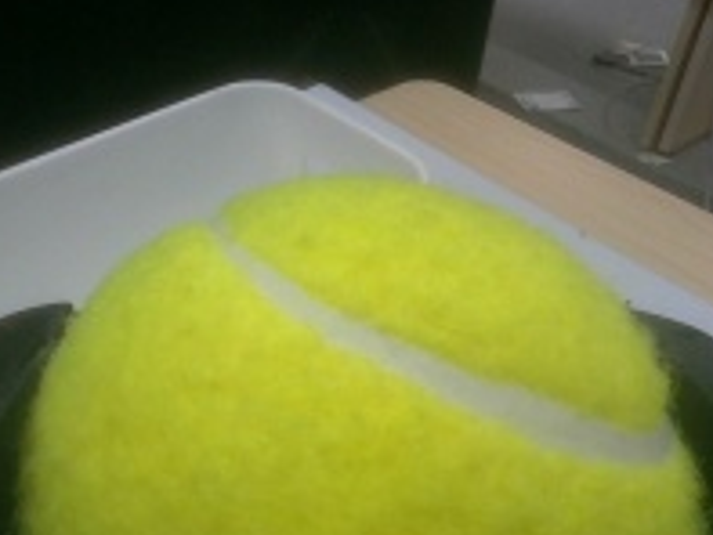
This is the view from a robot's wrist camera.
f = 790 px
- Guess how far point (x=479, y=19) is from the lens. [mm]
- 1395 mm
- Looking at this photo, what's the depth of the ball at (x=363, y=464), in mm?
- 61 mm
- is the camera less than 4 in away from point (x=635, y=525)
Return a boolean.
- true
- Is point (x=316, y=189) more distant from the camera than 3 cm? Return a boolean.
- true
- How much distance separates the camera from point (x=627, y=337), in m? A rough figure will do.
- 0.08 m
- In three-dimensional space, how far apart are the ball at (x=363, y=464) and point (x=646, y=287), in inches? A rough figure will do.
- 14 in
